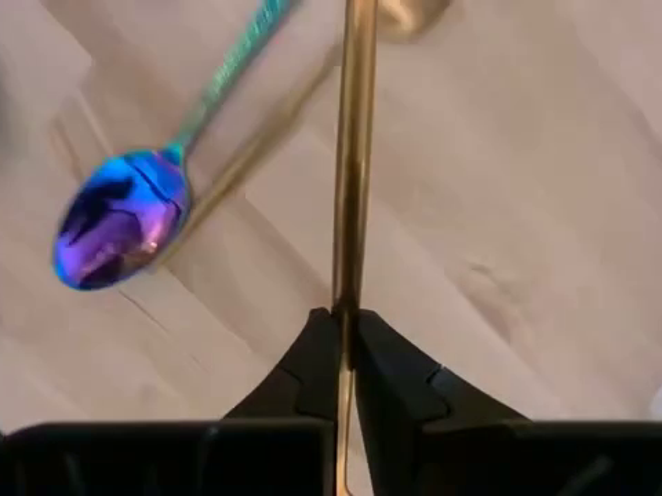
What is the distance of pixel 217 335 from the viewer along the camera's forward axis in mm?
211

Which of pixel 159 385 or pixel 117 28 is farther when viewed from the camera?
pixel 159 385

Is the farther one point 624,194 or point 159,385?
point 159,385

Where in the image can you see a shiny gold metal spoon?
(352, 166)

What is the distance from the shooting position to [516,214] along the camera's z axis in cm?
18.4

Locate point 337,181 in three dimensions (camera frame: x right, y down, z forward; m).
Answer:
(0.002, -0.027, 0.185)

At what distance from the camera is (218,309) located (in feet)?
0.680

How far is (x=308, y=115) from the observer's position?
17.9 cm

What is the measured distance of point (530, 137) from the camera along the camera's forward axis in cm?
17.5

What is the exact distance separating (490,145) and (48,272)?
8.16 inches

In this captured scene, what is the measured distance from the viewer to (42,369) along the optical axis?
0.743 ft

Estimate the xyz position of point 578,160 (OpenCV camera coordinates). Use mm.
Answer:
(95, -34, 177)

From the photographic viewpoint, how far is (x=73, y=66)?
0.593 ft

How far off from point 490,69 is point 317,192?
0.262ft

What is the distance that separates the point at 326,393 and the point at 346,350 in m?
0.033

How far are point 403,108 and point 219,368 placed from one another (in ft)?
0.479

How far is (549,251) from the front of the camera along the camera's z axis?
0.187 metres

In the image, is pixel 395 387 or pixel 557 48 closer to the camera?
pixel 395 387
